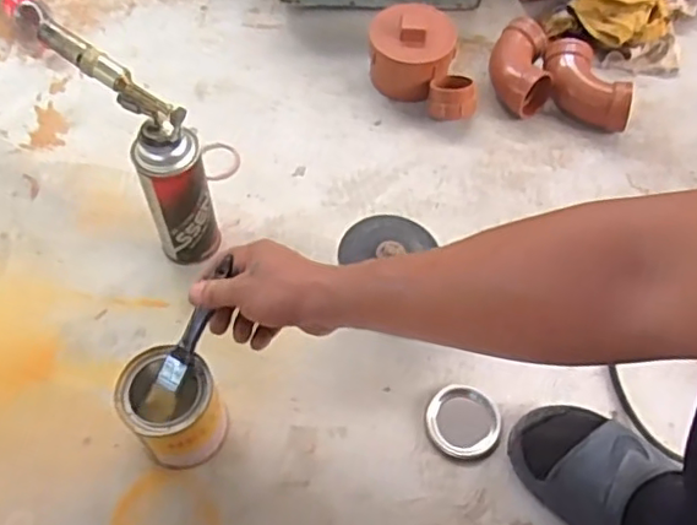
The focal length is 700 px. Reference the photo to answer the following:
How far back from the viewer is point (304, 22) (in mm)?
979

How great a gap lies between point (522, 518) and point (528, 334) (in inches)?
10.86

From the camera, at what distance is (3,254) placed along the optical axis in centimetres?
77.5

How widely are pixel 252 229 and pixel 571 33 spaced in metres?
0.515

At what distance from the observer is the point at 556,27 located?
0.952 m

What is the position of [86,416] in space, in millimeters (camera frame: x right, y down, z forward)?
(-255, 149, 674)

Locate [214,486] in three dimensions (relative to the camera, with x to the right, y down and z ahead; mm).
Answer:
(-124, 207, 644)

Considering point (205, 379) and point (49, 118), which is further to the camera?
point (49, 118)

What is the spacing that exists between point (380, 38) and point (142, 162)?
36.2 cm

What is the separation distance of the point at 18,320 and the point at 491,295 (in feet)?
1.725

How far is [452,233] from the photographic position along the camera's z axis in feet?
2.609

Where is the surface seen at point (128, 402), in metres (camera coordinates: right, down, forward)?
(-0.189, 0.120, 0.594)

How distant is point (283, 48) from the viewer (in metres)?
0.967

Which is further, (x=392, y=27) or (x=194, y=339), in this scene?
(x=392, y=27)

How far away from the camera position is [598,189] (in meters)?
0.831

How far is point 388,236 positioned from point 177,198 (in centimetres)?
21.1

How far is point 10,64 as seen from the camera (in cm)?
93.1

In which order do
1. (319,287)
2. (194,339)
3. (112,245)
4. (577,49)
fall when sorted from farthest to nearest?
(577,49) → (112,245) → (194,339) → (319,287)

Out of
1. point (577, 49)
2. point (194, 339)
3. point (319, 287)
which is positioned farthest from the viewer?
point (577, 49)

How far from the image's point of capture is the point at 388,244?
67.6cm

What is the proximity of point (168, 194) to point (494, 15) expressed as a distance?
0.563m

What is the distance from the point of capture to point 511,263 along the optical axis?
1.416ft

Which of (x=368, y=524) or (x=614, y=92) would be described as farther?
(x=614, y=92)
